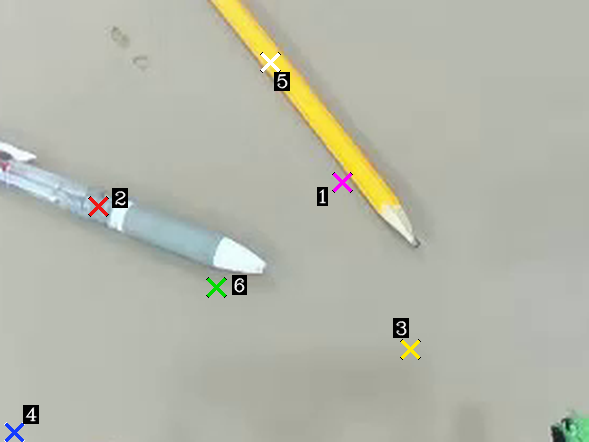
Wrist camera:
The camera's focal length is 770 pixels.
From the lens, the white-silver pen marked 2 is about 262 mm away.
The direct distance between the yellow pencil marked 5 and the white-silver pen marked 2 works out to 76 mm.
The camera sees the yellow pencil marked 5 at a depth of 260 mm.
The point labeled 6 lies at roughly 259 mm from the camera.
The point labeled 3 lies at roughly 244 mm from the camera.
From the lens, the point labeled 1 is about 256 mm away.
